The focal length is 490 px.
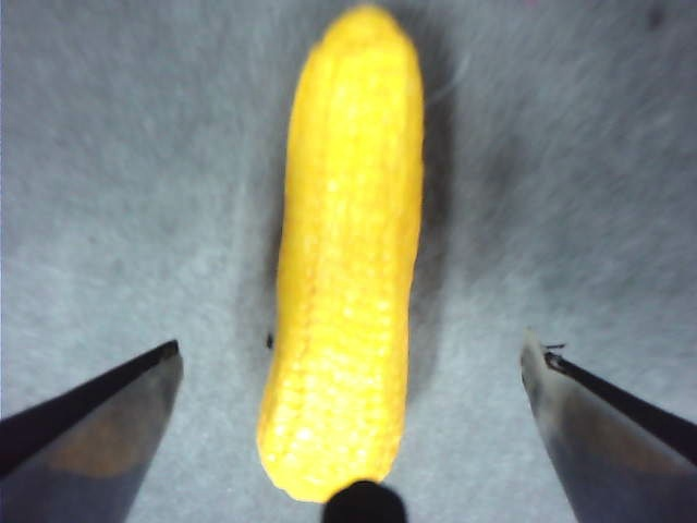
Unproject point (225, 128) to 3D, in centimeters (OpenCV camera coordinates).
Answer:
(-4.2, -4.2, 15.8)

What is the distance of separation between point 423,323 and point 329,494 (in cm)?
5.9

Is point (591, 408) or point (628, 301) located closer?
point (591, 408)

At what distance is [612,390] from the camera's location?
0.343 ft

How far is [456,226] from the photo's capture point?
0.157 metres

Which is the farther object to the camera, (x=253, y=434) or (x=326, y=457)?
(x=253, y=434)

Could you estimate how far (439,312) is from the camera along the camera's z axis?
163mm

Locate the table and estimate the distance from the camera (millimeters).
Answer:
[109,218], 168 millimeters

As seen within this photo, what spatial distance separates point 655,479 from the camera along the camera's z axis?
85 mm

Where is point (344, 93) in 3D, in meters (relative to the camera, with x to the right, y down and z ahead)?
(-0.003, -0.043, 0.126)

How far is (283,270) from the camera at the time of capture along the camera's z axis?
5.35 inches

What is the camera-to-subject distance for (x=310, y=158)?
0.424 ft

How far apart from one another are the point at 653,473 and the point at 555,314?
0.251 ft

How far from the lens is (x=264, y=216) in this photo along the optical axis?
0.532 ft

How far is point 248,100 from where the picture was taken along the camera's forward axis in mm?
156

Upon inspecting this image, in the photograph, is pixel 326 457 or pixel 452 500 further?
pixel 452 500

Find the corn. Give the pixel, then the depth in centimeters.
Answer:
(343, 272), 12.8 centimeters

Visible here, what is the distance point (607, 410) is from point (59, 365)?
180 mm

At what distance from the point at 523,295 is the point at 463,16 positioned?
0.286 ft
